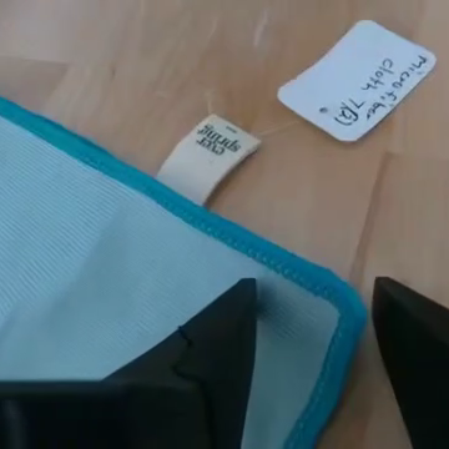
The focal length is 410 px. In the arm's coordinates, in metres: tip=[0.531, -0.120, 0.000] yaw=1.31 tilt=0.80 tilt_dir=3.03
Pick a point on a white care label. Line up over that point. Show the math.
White care label: at (344, 94)
Going straight down, the gripper lands at: (317, 298)
Offset right in the picture ≈ 0.011 m
Offset up in the picture ≈ 0.066 m
Picture right, in the arm's axes = (cos(yaw), sin(yaw)) = (cos(1.31), sin(1.31)) = (0.258, 0.966)
Picture up, in the arm's axes = (-sin(yaw), cos(yaw)) = (-0.966, 0.258)
Move = offset right · picture right + offset up · picture up = 0.011 · (0.258, 0.966) + 0.066 · (-0.966, 0.258) = (-0.061, 0.028) m
Target = tip + move = (0.531, -0.120) + (-0.061, 0.028) = (0.470, -0.092) m
Length of the move = √((-0.061)² + 0.028²) = 0.067 m
Already lined up (within 0.02 m)? 0.067 ≥ 0.02, so no
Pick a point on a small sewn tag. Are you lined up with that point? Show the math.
Small sewn tag: at (217, 145)
Going straight down, the gripper lands at: (317, 298)
Offset right in the picture ≈ -0.030 m
Offset up in the picture ≈ 0.052 m
Picture right, in the arm's axes = (cos(yaw), sin(yaw)) = (cos(1.31), sin(1.31)) = (0.258, 0.966)
Picture up, in the arm's axes = (-sin(yaw), cos(yaw)) = (-0.966, 0.258)
Move = offset right · picture right + offset up · picture up = -0.030 · (0.258, 0.966) + 0.052 · (-0.966, 0.258) = (-0.058, -0.016) m
Target = tip + move = (0.531, -0.120) + (-0.058, -0.016) = (0.473, -0.136) m
Length of the move = √((-0.058)² + (-0.016)²) = 0.060 m
Lined up (within 0.02 m)? 0.060 ≥ 0.02, so no
